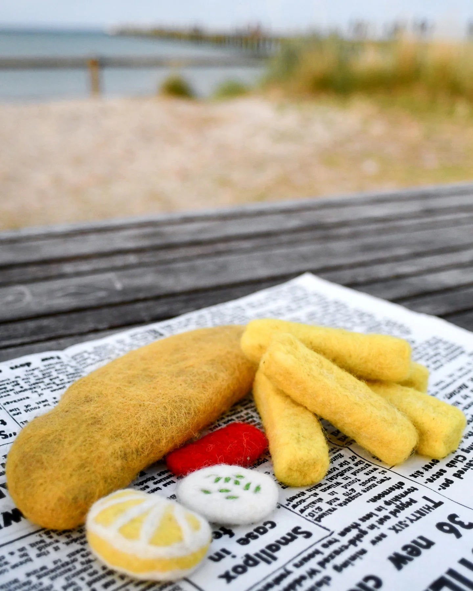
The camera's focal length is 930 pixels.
(1) Looking at the picture, what's the actual width of the yellow felt chip at (336,348)? In centimeters, please. Number only.
Solution: 1.6
(2) Need to know how long the yellow felt chip at (336,348) is before moving on. In centimeters, please. Number only.
Solution: 8.0
(3) How far does the camera sit from the yellow felt chip at (336,348)? In centimeters, please. Number only.
Solution: 44.3
